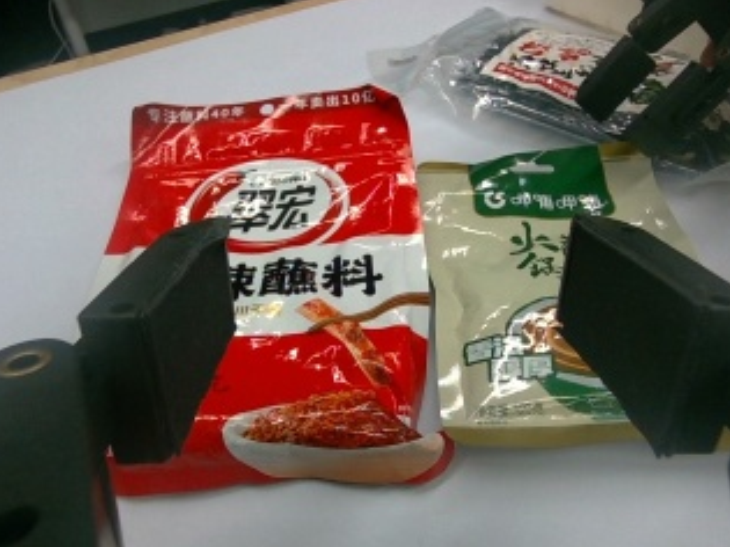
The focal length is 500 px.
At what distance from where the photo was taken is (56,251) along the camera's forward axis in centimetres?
25.1

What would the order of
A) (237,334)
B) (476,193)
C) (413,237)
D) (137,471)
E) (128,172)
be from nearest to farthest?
(137,471)
(237,334)
(413,237)
(476,193)
(128,172)

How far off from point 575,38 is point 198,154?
0.30 metres

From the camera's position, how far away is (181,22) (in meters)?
1.85

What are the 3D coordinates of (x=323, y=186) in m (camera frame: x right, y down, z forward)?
(-0.022, -0.046, 0.264)

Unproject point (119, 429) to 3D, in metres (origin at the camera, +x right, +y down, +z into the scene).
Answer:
(-0.038, 0.024, 0.077)

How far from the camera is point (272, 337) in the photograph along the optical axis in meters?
0.20

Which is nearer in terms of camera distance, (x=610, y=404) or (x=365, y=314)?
(x=610, y=404)

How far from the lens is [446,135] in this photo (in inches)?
12.89

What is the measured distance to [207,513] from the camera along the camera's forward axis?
0.541 feet

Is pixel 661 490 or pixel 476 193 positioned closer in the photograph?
pixel 661 490

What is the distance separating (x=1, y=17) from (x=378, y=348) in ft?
6.89

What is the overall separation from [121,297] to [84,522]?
0.04 m

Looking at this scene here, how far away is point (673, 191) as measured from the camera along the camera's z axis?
0.29m

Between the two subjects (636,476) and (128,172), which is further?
(128,172)

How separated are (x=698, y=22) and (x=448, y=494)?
0.852 ft

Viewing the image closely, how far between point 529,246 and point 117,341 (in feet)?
0.69

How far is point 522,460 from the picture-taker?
178mm

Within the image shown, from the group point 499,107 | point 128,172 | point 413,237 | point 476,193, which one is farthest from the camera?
point 499,107

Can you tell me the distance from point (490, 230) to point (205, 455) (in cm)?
17.1

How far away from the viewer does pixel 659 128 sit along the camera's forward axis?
0.23 m

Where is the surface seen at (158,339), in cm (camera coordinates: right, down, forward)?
(-3.1, 1.0, 7.5)

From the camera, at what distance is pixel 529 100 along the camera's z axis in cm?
32.6
